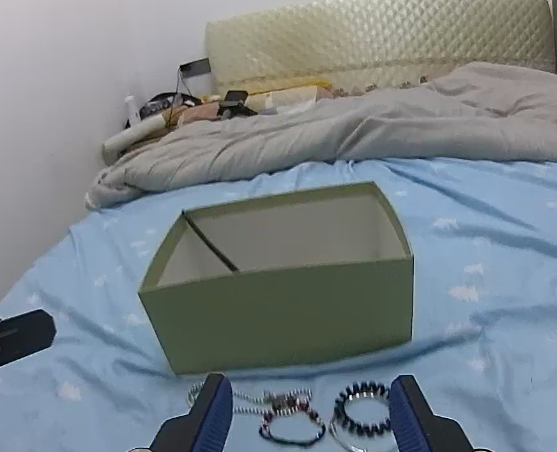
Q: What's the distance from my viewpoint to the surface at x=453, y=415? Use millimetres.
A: 266
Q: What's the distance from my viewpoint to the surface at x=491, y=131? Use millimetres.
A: 765
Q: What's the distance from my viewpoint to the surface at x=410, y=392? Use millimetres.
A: 97
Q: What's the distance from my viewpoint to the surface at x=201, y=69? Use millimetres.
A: 2004
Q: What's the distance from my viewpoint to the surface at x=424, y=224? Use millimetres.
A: 543
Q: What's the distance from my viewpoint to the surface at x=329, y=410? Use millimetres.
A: 303
